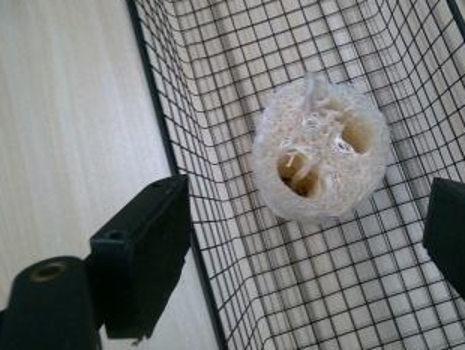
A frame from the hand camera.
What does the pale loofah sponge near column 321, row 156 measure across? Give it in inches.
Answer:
Probably around 2.3 inches.
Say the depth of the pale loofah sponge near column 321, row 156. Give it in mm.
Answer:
The pale loofah sponge near column 321, row 156 sits about 142 millimetres away.
